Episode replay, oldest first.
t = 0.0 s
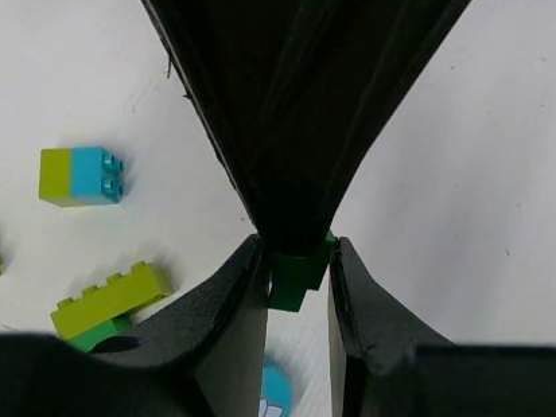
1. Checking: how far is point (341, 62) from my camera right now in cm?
Estimated at 10.7 centimetres.
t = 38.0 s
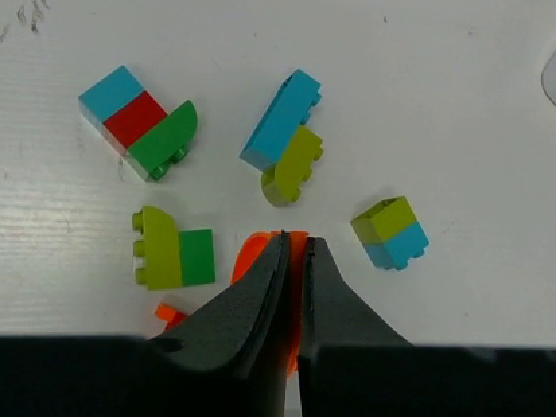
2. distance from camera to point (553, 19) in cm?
Close to 45.3 centimetres.
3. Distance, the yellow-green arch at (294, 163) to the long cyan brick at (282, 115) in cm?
Somewhere around 3.2 centimetres.
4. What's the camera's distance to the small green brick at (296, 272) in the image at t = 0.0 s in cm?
Roughly 11.4 centimetres from the viewpoint.
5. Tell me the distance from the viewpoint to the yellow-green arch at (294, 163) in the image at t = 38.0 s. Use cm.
Looks like 33.3 centimetres.
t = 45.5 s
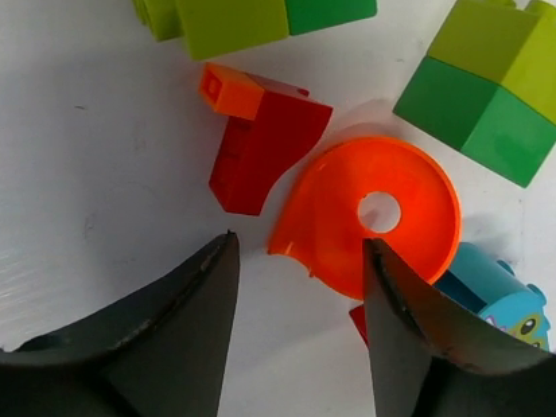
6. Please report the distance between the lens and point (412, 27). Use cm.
Somewhere near 14.2 centimetres.
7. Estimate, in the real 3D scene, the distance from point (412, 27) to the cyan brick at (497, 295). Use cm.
The distance is about 9.0 centimetres.
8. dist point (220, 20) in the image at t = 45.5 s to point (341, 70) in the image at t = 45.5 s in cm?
Best guess: 5.6 centimetres.
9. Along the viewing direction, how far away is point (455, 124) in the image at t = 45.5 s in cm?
Maybe 13.2 centimetres.
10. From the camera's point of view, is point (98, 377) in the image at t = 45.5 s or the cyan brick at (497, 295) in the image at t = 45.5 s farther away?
The farther one is the cyan brick at (497, 295) in the image at t = 45.5 s.
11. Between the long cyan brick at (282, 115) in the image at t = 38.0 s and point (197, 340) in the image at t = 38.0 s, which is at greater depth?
The long cyan brick at (282, 115) in the image at t = 38.0 s sits farther back.
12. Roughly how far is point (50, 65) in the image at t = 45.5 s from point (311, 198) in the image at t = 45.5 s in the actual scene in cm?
The distance is about 7.4 centimetres.
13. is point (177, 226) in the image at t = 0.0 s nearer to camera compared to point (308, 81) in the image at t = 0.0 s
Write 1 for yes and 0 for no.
0
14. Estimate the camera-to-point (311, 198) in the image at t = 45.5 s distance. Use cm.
Its depth is about 15.0 centimetres.
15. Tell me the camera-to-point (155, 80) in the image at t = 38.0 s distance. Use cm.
Approximately 34.2 centimetres.
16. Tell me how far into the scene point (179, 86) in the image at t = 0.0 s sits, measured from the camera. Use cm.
Estimated at 37.5 centimetres.
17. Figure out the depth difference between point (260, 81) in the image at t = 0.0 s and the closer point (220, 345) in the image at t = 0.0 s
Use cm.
Approximately 3.0 centimetres.
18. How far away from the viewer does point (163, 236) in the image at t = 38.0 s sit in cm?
Depth: 30.5 centimetres.
